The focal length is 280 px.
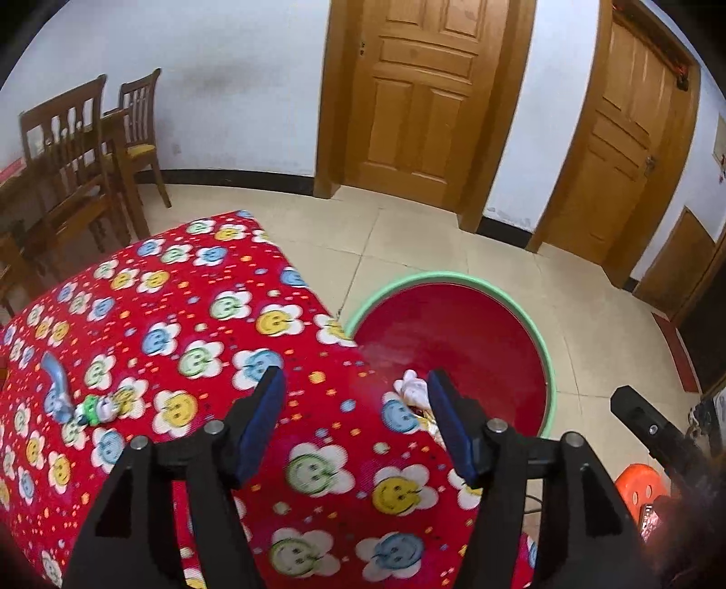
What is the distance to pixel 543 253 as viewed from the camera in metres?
1.493

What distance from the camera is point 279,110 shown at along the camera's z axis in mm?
1248

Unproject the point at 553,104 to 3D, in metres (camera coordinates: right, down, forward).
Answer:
(0.956, -0.966, 0.866)

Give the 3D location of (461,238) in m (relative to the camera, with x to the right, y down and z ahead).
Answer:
(0.561, -0.343, 1.449)

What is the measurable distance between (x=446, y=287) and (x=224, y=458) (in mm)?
305

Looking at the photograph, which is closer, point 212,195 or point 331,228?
point 331,228

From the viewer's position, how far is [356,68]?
1.173 m

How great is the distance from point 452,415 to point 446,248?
137.0cm

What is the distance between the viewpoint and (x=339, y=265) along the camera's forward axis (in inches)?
46.20

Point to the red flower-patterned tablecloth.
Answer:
(182, 317)

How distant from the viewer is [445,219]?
156.7cm

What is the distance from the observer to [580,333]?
1.037 meters

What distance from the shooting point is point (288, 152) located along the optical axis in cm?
142.8

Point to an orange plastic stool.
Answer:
[640,487]

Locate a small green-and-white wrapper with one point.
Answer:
[95,410]

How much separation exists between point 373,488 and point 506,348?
0.847 feet

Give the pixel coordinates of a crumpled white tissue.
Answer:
(413, 388)

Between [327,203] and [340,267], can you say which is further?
[327,203]

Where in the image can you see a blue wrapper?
[57, 385]

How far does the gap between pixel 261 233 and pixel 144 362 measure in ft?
0.656

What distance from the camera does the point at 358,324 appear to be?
0.290 m

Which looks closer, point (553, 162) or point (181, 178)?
point (553, 162)
